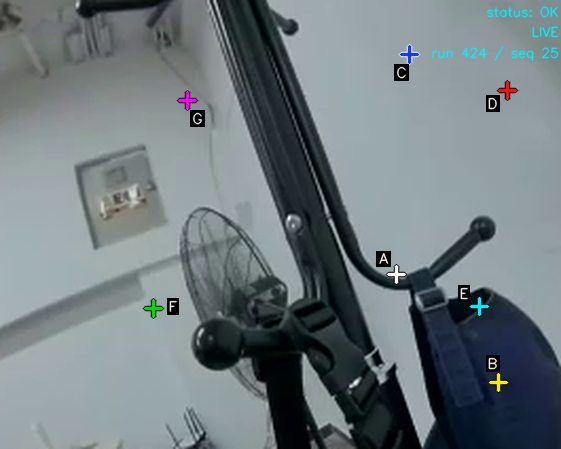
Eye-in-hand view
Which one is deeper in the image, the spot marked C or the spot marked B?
the spot marked C
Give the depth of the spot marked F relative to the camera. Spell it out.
one hundred ninety-six centimetres
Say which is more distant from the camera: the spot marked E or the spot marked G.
the spot marked G
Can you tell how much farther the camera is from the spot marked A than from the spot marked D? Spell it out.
thirty-nine centimetres
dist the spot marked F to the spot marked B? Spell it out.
two hundred seven centimetres
